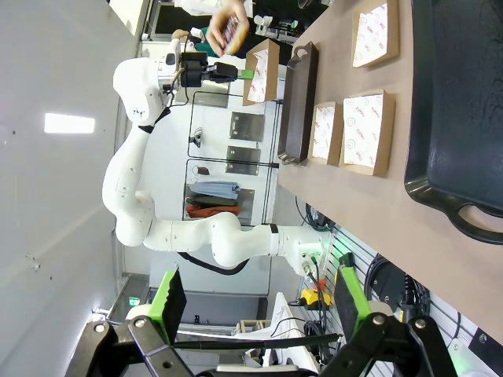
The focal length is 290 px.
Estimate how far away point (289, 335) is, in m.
1.011
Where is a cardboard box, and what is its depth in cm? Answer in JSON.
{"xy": [331, 137], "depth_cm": 60.5}
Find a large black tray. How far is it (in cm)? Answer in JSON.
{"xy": [454, 162], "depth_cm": 28.1}
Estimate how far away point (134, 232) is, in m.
0.835
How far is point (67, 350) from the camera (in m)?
2.151
